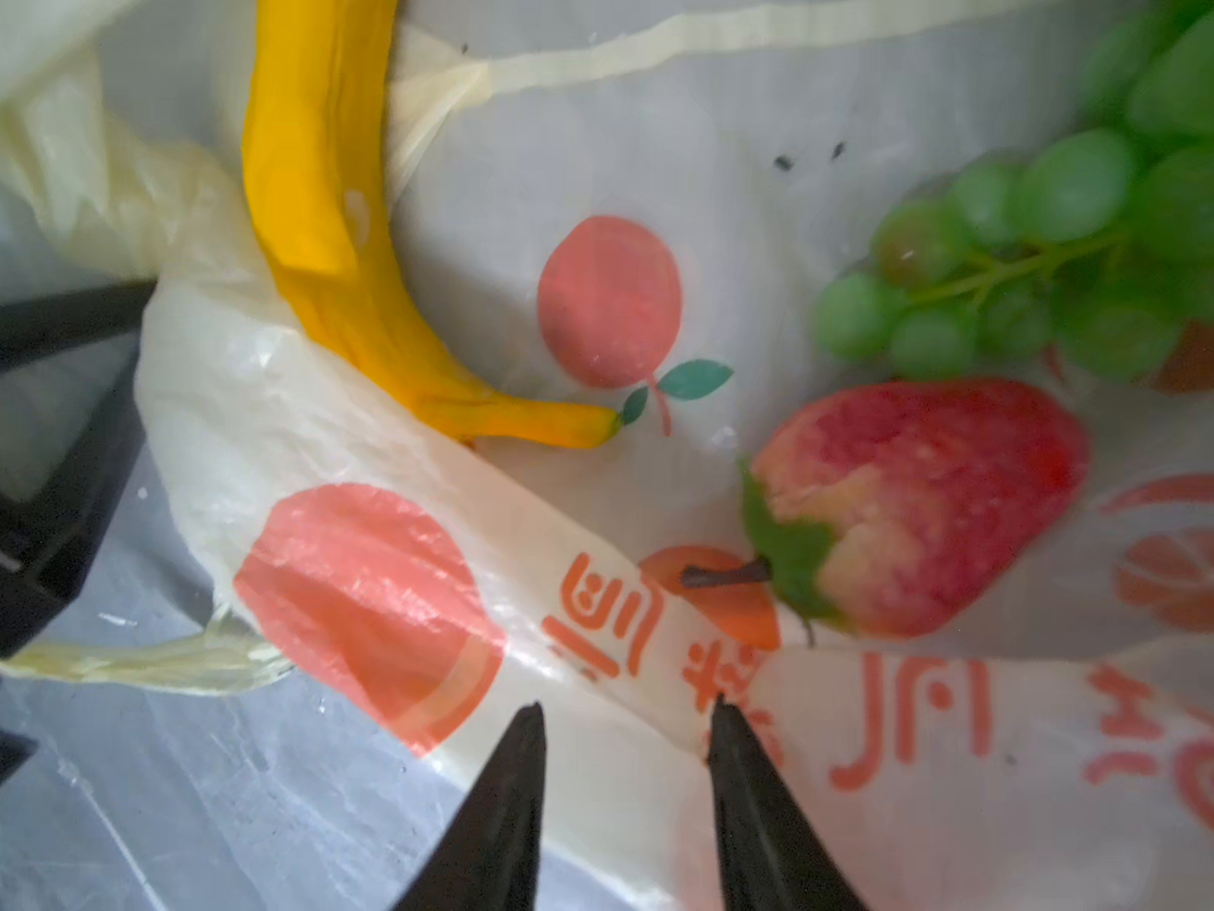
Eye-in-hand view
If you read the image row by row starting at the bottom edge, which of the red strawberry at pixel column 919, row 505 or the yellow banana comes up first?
The red strawberry.

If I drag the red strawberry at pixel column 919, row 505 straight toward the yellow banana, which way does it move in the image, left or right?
Left.

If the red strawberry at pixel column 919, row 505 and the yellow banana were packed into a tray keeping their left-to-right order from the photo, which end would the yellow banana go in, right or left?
Left.

